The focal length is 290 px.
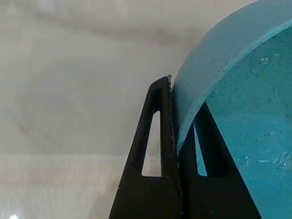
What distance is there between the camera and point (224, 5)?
1.309ft

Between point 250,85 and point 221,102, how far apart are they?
1.7cm

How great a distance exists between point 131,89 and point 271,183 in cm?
29.3

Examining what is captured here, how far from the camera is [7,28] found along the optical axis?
343 millimetres

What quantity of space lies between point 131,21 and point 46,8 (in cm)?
10.6

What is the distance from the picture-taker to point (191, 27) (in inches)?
15.92

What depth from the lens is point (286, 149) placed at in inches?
6.50

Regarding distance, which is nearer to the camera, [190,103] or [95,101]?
[190,103]

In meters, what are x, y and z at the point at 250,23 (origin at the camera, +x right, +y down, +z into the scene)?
(0.035, -0.029, 0.097)

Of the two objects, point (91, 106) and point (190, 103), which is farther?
point (91, 106)

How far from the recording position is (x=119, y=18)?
0.372 metres

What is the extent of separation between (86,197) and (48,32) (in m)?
0.264

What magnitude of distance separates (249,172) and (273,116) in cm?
3.4

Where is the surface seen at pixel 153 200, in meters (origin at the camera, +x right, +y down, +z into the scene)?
(0.002, 0.024, 0.078)

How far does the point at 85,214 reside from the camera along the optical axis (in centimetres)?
44.9

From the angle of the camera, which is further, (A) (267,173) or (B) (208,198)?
(A) (267,173)

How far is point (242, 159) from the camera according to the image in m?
0.166

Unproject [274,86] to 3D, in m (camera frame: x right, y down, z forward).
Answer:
(0.067, -0.012, 0.152)

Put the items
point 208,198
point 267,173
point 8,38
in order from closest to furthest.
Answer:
1. point 208,198
2. point 267,173
3. point 8,38

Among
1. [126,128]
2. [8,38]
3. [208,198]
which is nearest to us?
[208,198]

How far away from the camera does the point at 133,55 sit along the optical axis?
0.404 meters

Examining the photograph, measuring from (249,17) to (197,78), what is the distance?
0.028 metres

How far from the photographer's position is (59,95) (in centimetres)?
40.9
